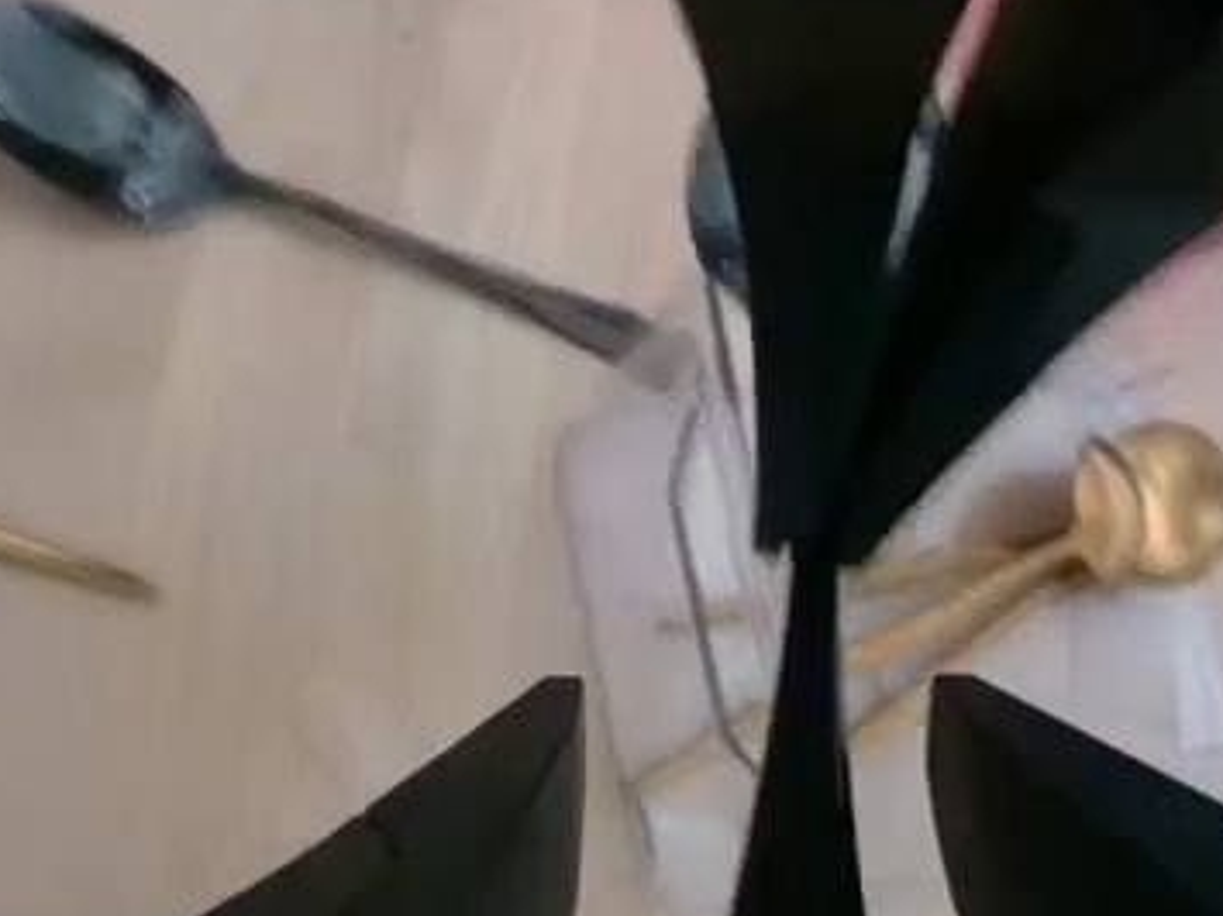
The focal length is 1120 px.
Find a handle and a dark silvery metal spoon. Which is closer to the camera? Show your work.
Handle: pixel (583, 318), depth: about 30.0 cm
Dark silvery metal spoon: pixel (56, 87), depth: about 24.0 cm
Compare the depths: 24.0 < 30.0
Closer to the camera: dark silvery metal spoon
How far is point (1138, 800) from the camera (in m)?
0.08
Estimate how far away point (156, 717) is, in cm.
23.3
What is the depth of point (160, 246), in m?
0.26
